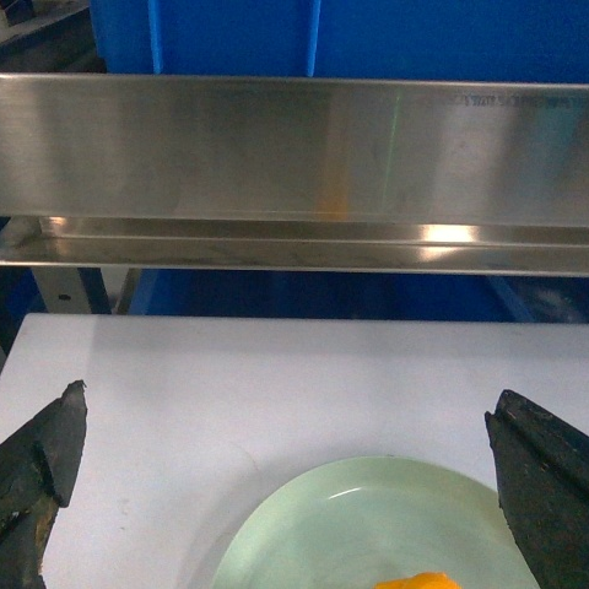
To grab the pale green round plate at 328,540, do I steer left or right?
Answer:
right
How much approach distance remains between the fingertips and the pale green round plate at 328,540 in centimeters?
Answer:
7.8
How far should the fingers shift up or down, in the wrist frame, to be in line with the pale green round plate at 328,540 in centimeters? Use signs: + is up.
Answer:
-15.7
